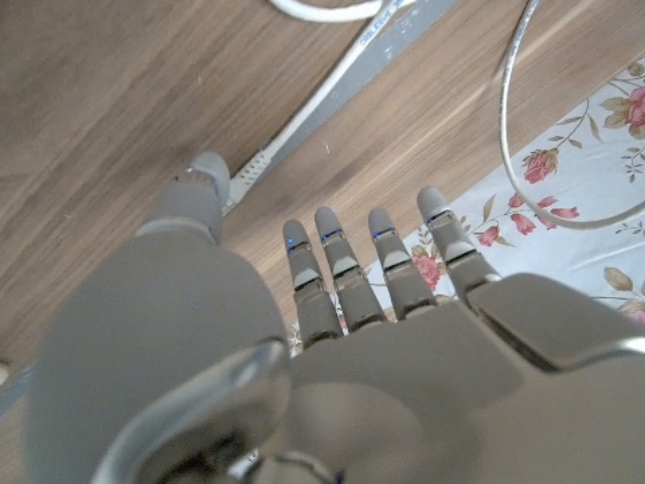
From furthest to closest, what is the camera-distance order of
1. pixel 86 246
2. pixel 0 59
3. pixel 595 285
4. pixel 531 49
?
pixel 595 285, pixel 531 49, pixel 86 246, pixel 0 59

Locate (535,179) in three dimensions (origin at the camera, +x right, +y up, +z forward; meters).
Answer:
(0.261, 0.070, 0.362)

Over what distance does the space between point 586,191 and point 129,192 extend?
43.8 centimetres

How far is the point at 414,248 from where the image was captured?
40.2 cm

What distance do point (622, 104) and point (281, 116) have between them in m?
0.424

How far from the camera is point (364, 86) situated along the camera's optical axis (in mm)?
182

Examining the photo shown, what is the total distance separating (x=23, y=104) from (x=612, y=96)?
1.734ft

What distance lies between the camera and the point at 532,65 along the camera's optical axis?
0.827 ft

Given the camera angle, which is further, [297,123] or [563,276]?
[563,276]

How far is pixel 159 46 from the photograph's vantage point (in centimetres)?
11.9

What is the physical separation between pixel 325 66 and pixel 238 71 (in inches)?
1.84

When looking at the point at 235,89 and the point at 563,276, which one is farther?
the point at 563,276

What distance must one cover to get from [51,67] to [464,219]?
39.3 centimetres

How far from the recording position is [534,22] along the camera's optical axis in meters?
0.214

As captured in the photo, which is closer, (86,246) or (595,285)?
(86,246)

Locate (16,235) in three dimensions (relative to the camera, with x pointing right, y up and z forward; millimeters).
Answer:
(-144, 2, 145)

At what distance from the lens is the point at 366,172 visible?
0.250 m

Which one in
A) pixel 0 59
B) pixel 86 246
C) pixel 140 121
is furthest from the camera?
pixel 86 246

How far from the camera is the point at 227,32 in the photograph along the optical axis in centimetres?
12.6

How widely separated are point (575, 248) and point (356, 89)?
0.309 meters

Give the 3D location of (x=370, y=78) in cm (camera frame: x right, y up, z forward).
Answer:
(2.9, 8.9, 18.0)

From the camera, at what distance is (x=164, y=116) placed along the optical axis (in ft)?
0.453

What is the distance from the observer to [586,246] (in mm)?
319
